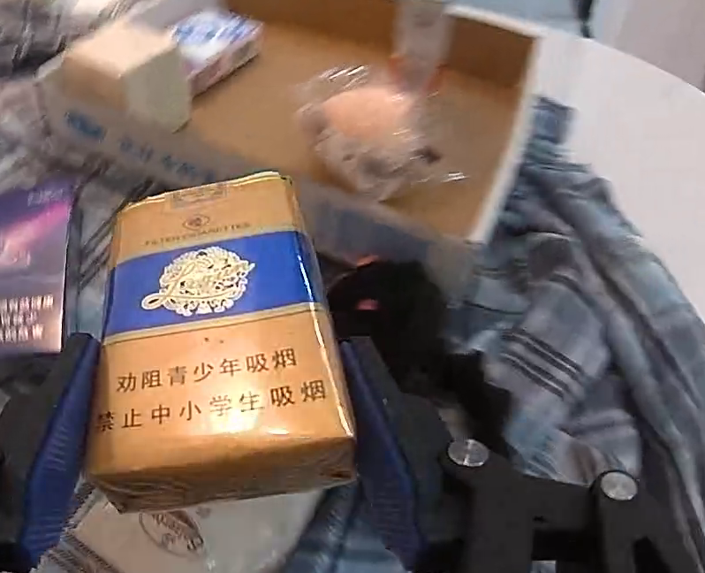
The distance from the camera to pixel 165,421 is 9 cm.
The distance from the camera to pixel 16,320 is 18 cm.
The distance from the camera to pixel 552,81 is 37 cm.
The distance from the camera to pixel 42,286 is 19 cm.
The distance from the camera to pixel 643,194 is 31 cm.
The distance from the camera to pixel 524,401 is 19 cm.
